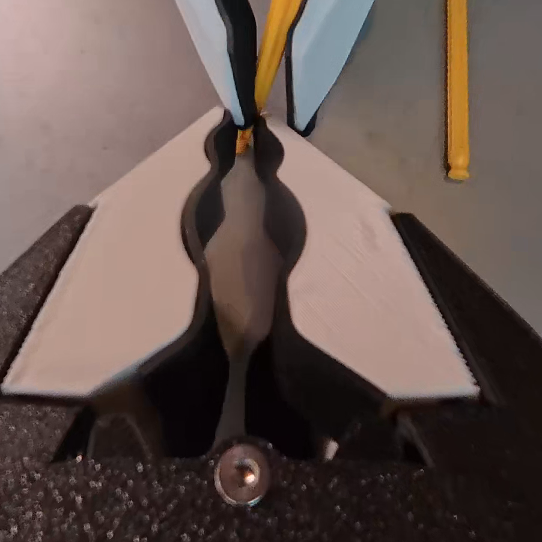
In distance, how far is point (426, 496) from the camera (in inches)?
2.26

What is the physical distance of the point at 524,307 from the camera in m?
0.149

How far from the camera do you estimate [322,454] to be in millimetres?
146

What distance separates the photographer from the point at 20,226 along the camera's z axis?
0.506ft

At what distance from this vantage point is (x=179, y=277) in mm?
83

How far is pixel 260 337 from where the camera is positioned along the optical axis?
0.150 m

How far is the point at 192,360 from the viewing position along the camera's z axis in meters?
0.074
